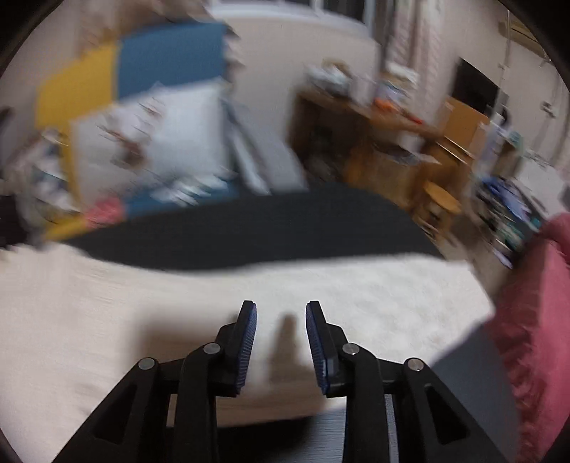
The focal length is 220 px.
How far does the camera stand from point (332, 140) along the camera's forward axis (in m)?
0.961

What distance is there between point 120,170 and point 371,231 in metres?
0.618

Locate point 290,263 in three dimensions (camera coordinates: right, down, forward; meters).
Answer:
(0.009, 0.011, 0.192)

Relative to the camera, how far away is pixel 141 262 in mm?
182

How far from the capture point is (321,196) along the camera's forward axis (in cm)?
26.3

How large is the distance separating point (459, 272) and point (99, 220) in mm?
787

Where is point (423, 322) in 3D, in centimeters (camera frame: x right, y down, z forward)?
(12.5, 6.2, 15.4)

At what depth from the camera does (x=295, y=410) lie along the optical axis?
0.113 metres

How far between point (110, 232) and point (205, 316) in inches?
6.77

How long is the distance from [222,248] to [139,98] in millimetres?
601

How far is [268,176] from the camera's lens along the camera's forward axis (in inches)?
13.57

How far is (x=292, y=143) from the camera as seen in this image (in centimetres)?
104.2

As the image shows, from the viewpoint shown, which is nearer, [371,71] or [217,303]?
[217,303]

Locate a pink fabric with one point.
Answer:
(534, 320)

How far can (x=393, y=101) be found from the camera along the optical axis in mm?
697

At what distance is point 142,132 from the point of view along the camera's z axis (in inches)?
17.33

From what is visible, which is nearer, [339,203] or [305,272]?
[305,272]

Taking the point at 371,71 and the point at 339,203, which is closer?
the point at 339,203
